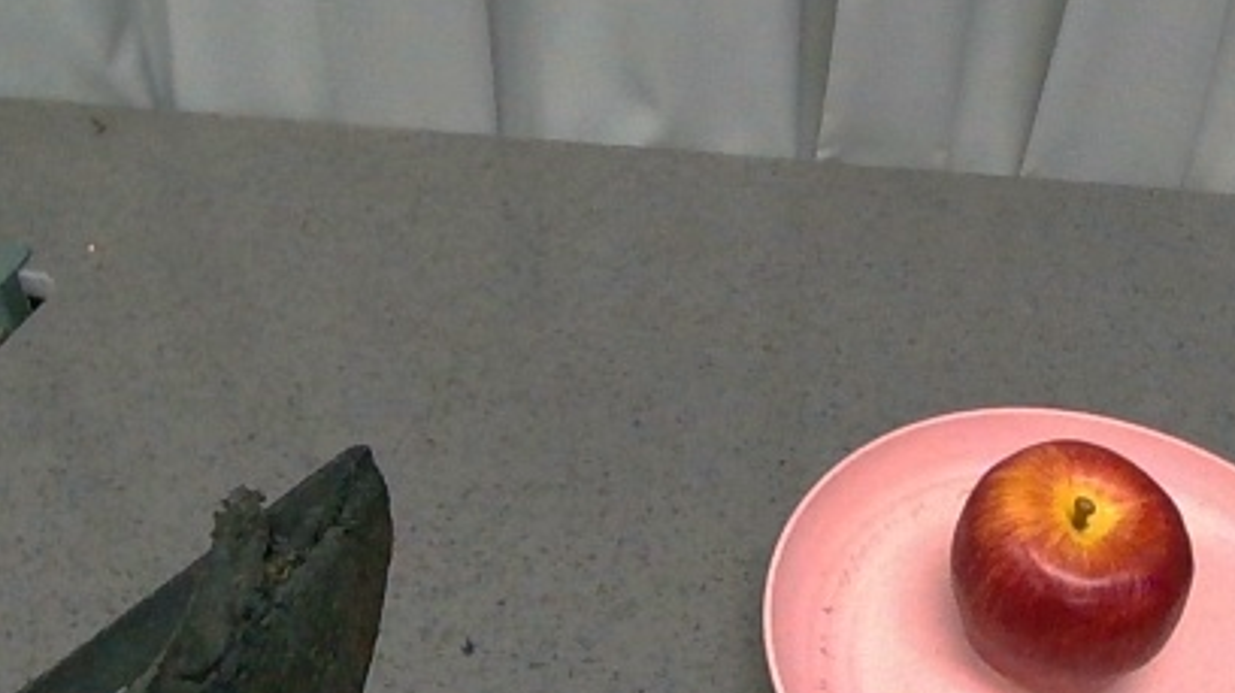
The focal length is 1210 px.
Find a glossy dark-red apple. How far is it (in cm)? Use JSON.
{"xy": [1070, 540], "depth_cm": 38.8}
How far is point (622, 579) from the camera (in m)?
0.455
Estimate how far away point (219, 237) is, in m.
0.639
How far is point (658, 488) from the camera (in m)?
0.498
